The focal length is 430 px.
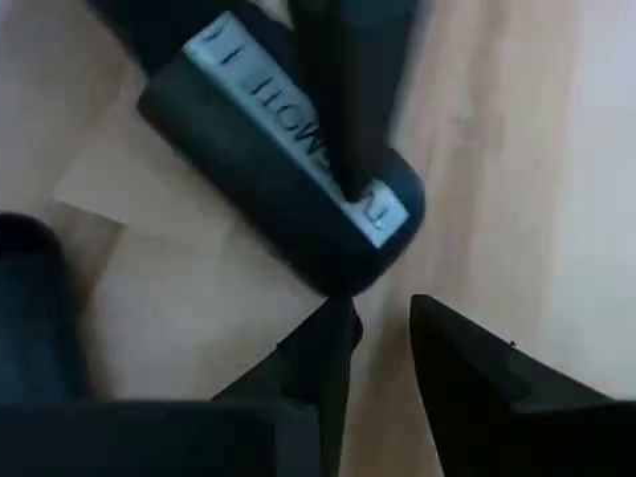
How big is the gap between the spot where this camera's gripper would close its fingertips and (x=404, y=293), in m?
0.012

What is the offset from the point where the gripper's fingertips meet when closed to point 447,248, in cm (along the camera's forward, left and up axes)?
(1.4, -2.1, 1.7)

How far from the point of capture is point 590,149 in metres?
0.141

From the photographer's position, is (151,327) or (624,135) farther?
(624,135)

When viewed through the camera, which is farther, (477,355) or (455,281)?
(455,281)

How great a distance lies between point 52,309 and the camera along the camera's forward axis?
0.098m

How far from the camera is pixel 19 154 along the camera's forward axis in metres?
0.116

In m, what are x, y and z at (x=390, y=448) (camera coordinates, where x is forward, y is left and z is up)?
(0.104, -0.018, -0.052)

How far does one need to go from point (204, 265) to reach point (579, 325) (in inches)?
4.27

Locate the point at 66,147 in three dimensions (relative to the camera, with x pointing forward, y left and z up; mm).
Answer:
(118, 67, 24)

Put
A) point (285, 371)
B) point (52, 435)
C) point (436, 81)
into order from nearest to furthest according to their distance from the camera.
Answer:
point (52, 435) → point (285, 371) → point (436, 81)

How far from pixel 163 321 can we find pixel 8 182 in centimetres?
5.3

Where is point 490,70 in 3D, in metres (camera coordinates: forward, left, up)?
(0.146, -0.060, 0.059)

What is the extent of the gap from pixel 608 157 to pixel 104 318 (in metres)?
0.164

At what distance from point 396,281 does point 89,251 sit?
80 mm

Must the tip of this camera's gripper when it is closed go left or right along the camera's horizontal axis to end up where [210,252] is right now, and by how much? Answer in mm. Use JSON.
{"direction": "left", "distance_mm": 45}

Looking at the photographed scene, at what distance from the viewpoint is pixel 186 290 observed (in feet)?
0.370

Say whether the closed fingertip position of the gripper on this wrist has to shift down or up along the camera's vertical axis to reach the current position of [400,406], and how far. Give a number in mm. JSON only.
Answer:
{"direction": "down", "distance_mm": 23}

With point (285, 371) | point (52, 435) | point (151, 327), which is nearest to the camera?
point (52, 435)

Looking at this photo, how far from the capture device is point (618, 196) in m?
0.137

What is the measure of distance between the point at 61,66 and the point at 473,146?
0.124 metres

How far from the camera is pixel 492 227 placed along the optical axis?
12.7cm

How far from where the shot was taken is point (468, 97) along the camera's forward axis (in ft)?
0.463

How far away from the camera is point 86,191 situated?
0.115 meters

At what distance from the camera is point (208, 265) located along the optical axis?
11.4cm

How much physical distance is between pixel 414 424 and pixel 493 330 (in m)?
0.034

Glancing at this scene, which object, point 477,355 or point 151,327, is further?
point 151,327
